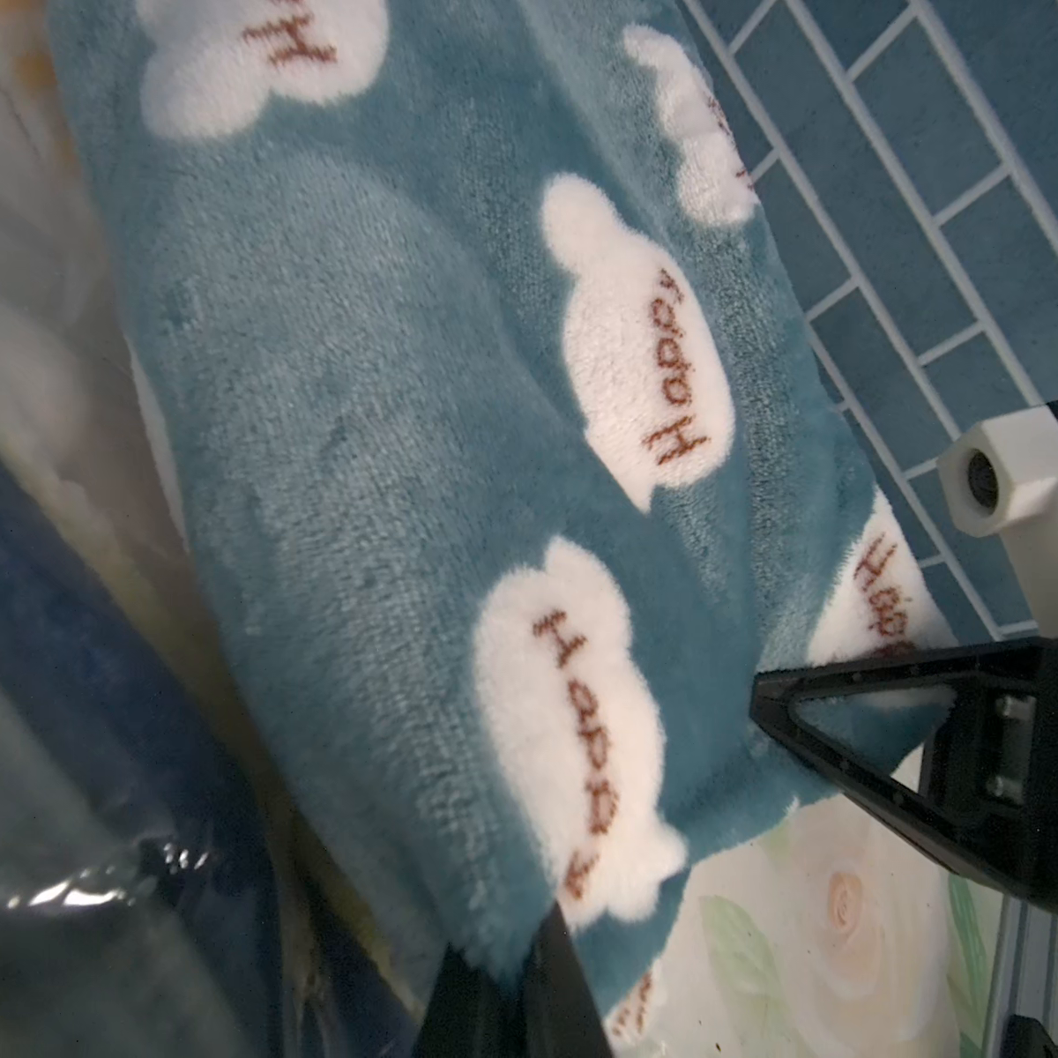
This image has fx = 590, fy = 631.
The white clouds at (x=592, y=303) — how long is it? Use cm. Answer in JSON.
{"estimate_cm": 8.3}

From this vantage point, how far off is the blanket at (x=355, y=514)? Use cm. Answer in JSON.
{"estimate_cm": 9.3}

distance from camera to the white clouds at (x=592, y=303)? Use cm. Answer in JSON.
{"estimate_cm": 15.5}

